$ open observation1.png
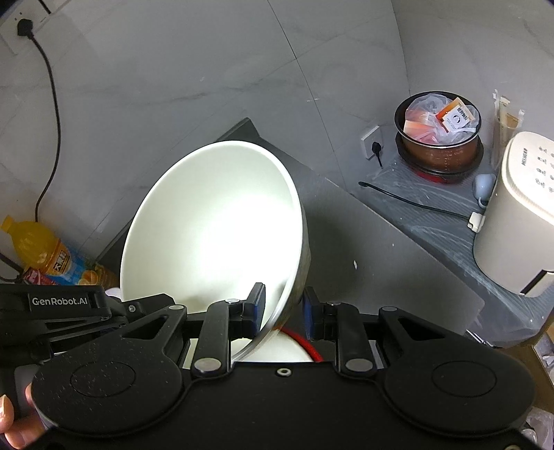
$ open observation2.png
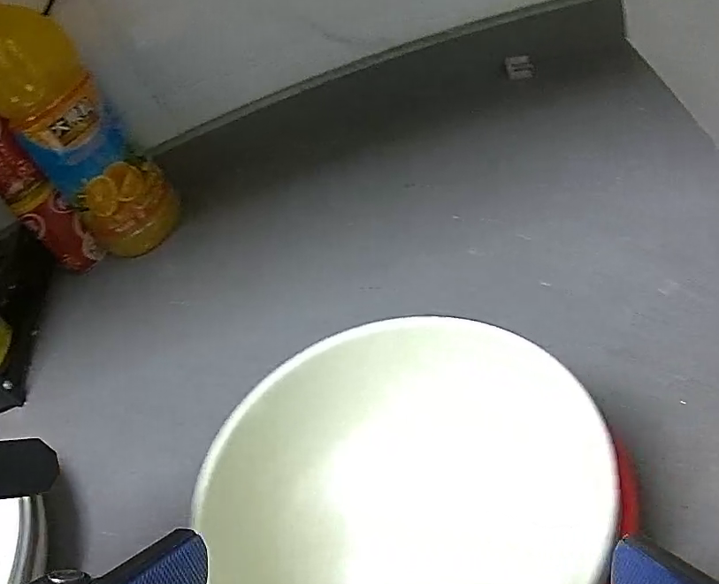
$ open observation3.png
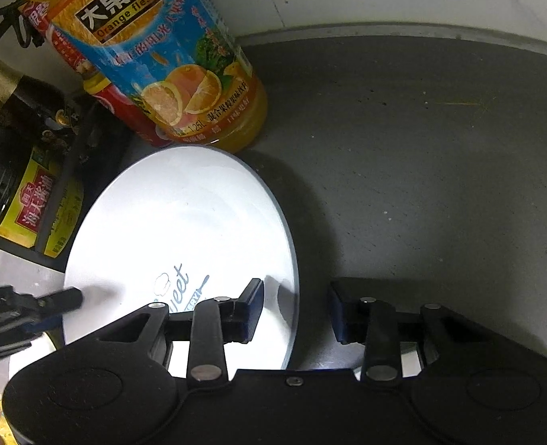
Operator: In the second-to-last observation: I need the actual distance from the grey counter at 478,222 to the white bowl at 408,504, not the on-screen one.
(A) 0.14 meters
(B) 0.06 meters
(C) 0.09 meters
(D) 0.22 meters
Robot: (D) 0.22 meters
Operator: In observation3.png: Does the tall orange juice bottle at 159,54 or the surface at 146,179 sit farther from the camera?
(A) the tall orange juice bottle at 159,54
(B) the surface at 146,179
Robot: (B) the surface at 146,179
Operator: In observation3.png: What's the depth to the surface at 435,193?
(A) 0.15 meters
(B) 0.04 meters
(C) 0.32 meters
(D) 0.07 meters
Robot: (A) 0.15 meters
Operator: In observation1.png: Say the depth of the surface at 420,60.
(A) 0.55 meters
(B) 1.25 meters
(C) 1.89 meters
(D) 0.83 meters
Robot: (A) 0.55 meters
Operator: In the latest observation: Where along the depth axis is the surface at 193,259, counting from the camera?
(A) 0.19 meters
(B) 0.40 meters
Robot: (A) 0.19 meters
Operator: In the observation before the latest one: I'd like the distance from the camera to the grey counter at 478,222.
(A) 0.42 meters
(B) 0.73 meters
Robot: (A) 0.42 meters
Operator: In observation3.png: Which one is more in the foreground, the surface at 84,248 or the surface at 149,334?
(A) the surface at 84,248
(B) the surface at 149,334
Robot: (B) the surface at 149,334
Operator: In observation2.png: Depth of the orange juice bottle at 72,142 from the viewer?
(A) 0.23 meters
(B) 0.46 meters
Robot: (B) 0.46 meters
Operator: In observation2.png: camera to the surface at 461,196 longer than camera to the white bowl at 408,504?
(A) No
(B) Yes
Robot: (B) Yes
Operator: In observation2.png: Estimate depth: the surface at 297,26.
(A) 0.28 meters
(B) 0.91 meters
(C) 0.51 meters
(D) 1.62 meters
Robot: (C) 0.51 meters
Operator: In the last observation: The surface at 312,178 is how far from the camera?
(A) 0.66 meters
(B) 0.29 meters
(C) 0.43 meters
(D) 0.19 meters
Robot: (D) 0.19 meters
